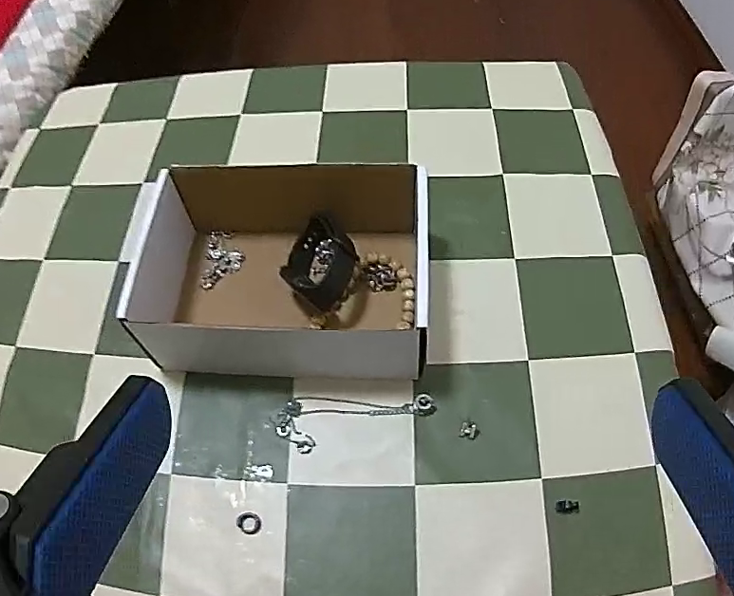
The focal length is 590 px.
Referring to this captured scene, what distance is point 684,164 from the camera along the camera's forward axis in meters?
0.723

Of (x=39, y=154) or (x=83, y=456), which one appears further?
(x=39, y=154)

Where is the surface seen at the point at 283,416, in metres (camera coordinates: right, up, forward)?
(-0.053, -0.075, 0.362)

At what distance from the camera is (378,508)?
1.083 feet

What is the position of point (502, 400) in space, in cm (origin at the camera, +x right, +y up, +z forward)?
(8.4, -6.5, 35.8)

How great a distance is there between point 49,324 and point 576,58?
3.963 ft

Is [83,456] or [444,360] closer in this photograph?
[83,456]

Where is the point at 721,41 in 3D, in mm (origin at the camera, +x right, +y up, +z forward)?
(781, 546, 1026)

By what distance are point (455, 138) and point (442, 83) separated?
73mm

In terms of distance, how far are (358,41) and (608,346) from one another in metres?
1.094

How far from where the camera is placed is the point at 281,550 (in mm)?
319

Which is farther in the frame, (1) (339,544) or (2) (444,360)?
(2) (444,360)

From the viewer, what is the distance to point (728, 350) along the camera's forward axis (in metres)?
0.612

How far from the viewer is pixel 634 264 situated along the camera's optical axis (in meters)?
0.400

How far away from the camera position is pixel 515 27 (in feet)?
4.131

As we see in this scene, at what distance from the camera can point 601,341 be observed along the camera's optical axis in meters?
0.372

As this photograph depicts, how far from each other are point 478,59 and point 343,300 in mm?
990

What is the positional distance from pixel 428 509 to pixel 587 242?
0.737ft

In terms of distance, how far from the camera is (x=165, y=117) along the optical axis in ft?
1.672

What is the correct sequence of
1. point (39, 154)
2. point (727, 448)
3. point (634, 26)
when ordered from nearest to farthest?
point (727, 448) < point (39, 154) < point (634, 26)

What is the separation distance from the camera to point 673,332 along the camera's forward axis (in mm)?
834

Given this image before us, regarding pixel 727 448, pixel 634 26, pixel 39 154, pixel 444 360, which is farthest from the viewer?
pixel 634 26

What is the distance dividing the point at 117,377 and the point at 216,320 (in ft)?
0.272
